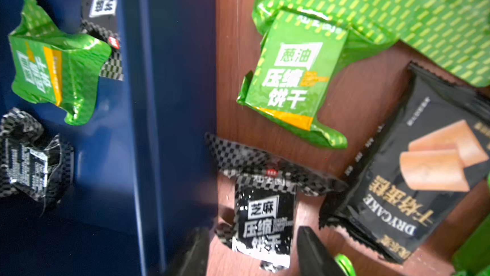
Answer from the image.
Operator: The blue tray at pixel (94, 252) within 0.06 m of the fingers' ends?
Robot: no
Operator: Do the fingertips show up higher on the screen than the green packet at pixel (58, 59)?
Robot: No.
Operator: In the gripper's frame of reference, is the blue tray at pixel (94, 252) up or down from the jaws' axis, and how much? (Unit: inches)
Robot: You'd move 1.4 in down.
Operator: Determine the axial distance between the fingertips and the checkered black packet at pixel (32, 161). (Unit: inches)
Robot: The checkered black packet at pixel (32, 161): 1.8 in.
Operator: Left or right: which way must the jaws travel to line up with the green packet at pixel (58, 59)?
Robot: I'm going with left.
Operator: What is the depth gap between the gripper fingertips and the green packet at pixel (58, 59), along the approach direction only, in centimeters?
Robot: Roughly 4.3 cm.
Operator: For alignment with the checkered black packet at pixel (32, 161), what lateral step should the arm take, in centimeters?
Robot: Roughly 15.6 cm left.
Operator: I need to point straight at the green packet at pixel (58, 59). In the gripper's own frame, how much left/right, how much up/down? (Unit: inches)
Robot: It's 4.2 in left and 2.9 in up.
